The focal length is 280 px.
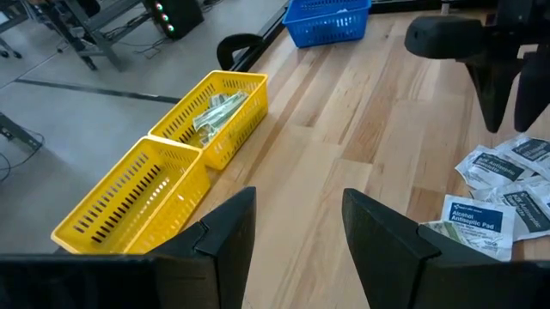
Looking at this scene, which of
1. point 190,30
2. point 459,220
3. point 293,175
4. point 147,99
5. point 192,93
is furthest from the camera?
point 190,30

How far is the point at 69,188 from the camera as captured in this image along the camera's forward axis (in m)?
1.905

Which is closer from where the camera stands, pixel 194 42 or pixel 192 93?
pixel 192 93

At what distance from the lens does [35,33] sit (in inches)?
170.87

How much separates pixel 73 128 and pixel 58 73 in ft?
5.241

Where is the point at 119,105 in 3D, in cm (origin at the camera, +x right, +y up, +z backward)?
(-144.8, 48.8, -256.0)

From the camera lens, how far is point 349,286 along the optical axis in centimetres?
23.7

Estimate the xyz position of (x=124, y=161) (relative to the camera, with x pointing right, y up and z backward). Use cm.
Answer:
(-19.2, -0.5, -35.0)

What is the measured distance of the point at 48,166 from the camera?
216.5 cm

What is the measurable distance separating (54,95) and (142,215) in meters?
3.716

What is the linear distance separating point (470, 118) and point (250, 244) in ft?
1.104

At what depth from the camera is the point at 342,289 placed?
237 millimetres

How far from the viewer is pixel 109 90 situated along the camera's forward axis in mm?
2833

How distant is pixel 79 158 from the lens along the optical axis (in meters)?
2.124

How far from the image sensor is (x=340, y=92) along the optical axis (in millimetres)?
422

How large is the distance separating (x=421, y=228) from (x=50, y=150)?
297.8 cm

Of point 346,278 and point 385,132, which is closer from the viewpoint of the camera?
point 346,278

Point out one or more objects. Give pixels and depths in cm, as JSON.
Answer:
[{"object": "blue bin", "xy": [326, 20], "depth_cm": 49.6}, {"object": "yellow bins", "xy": [185, 149], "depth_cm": 33.4}]
